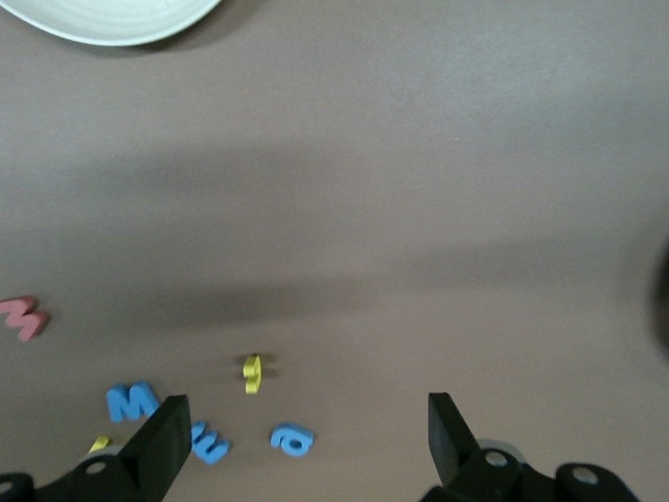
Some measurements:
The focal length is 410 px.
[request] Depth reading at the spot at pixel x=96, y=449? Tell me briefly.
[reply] About 34.6 cm.
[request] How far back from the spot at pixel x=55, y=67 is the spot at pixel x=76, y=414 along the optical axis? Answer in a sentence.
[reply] The spot at pixel x=76, y=414 is farther by 7.9 cm.
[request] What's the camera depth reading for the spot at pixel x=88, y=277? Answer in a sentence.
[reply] It's roughly 30.4 cm from the lens.
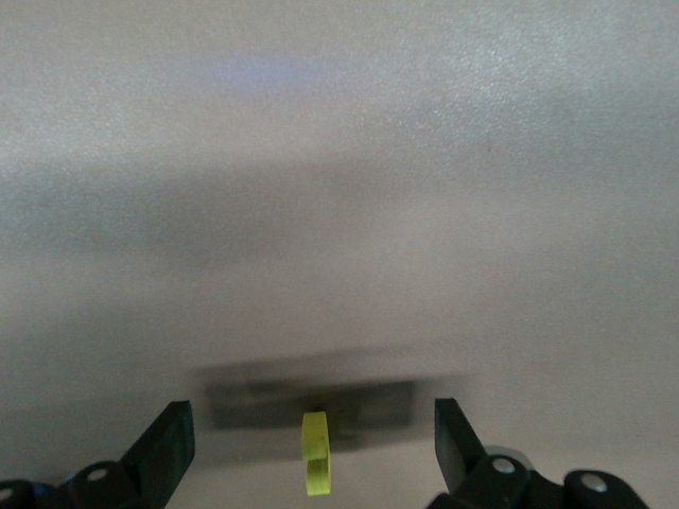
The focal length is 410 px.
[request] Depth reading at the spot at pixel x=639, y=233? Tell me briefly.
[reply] About 14.8 cm.
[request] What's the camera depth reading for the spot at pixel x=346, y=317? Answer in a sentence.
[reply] It's roughly 15.1 cm from the lens.
